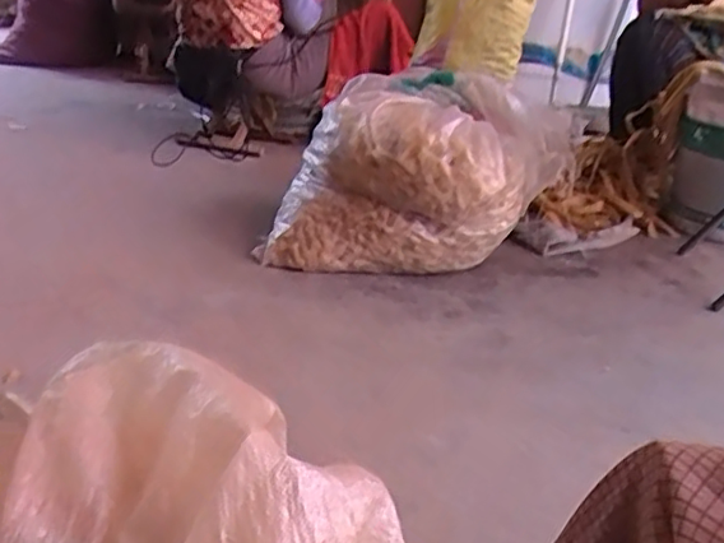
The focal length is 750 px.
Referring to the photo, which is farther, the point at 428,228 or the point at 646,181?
the point at 646,181

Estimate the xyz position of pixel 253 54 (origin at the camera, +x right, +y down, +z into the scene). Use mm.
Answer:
(-312, -622, 2143)

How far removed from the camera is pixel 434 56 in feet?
8.231

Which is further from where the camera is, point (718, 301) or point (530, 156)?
point (530, 156)

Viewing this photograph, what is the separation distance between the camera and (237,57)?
2.137 m

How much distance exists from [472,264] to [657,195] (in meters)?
0.906

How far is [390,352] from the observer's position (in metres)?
1.131

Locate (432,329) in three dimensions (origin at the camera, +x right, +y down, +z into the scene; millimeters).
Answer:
(118, 97, 1251)

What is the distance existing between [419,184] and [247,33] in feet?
3.306

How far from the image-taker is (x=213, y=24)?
82.41 inches

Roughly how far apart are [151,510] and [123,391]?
13.8 centimetres

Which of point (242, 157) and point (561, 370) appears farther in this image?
point (242, 157)

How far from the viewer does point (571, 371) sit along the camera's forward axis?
1.114 metres

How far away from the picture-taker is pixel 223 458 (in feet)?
1.530

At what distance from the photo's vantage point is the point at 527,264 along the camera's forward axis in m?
1.550

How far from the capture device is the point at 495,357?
113.2 centimetres

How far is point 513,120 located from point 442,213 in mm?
283

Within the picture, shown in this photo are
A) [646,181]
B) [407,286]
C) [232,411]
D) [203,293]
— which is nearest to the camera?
[232,411]

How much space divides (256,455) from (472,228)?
3.277ft

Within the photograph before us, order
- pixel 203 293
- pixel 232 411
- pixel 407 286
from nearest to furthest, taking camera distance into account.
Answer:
pixel 232 411 < pixel 203 293 < pixel 407 286

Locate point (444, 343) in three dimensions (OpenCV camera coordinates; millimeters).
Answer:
(131, 115, 1197)

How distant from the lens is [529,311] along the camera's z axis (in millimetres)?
1312

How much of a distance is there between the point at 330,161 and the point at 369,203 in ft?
0.477
